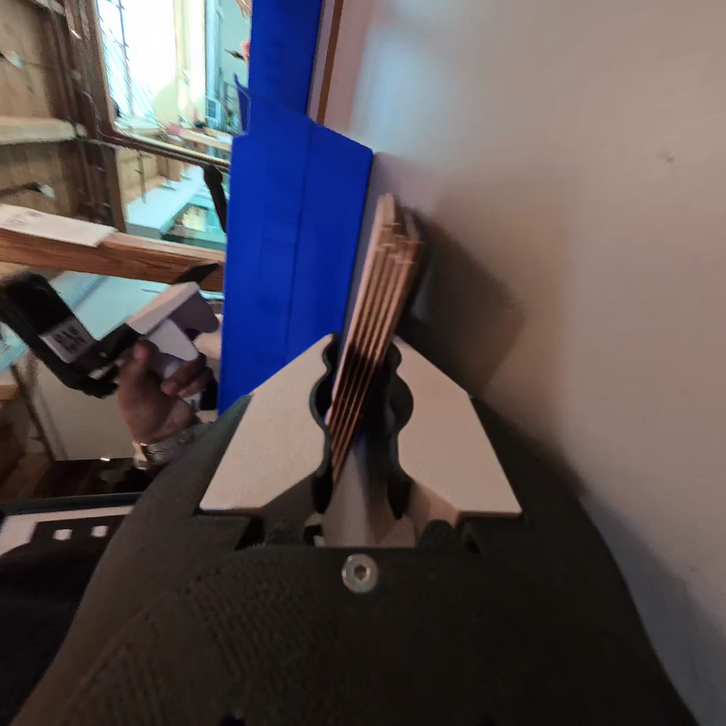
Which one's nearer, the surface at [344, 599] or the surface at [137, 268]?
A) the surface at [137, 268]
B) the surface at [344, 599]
B) the surface at [344, 599]
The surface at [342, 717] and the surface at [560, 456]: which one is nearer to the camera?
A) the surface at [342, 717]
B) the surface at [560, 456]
A) the surface at [342, 717]
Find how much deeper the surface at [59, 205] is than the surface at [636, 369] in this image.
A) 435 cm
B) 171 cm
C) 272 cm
A) 435 cm
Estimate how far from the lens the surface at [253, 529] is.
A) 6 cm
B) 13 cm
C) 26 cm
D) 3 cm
A) 6 cm
